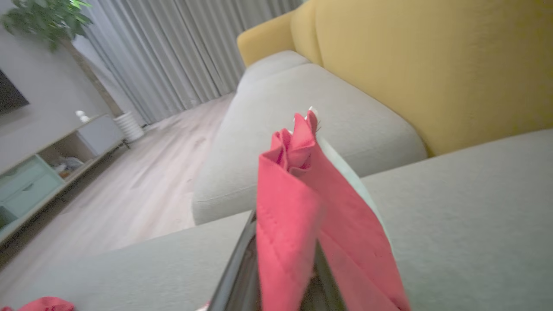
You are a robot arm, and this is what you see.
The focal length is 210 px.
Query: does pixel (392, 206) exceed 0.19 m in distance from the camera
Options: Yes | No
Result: Yes
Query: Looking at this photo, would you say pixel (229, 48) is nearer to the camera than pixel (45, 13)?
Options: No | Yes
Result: No
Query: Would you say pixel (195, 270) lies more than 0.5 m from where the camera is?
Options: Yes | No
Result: No
